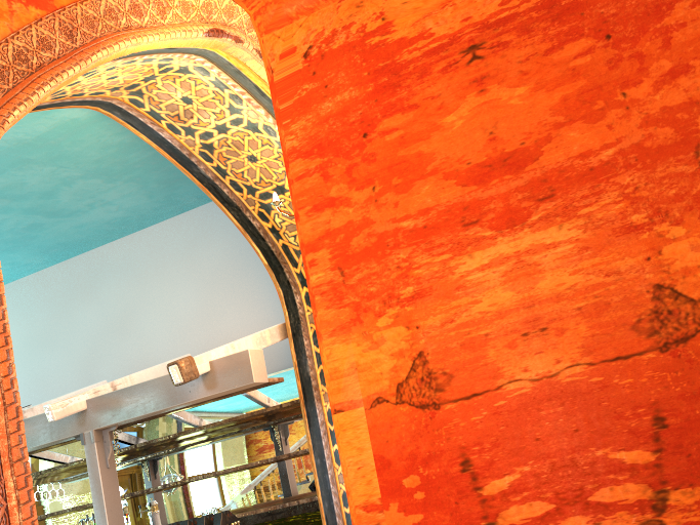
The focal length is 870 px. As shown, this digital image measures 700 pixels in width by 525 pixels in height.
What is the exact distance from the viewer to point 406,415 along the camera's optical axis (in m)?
2.02

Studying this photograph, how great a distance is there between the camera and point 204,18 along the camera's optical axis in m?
5.73

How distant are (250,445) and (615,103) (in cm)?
706

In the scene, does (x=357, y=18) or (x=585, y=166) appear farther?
(x=357, y=18)

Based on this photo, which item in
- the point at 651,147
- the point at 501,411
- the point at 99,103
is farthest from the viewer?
the point at 99,103

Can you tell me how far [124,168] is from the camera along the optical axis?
786 cm

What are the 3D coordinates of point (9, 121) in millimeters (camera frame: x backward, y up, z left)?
(-4289, 614, 1503)

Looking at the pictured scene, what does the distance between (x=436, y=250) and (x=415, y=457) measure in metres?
0.48

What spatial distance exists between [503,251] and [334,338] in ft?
1.59

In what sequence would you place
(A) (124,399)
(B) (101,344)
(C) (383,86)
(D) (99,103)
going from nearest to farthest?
(C) (383,86), (D) (99,103), (A) (124,399), (B) (101,344)

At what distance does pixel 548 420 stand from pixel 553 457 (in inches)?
3.2

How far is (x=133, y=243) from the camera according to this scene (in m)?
9.55

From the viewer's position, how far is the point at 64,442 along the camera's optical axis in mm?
7912

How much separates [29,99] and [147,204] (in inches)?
174

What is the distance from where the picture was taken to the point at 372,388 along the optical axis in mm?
2080

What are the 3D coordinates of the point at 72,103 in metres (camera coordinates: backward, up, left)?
(-6.28, 1.03, 1.81)

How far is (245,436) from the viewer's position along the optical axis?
8.46 metres

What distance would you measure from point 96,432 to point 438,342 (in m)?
6.03

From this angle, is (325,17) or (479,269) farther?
(325,17)

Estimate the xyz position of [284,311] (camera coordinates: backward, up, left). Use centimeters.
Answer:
(-769, -43, 54)

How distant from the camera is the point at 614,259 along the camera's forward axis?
179 centimetres

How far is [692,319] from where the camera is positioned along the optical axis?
1686mm

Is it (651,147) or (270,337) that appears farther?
(270,337)
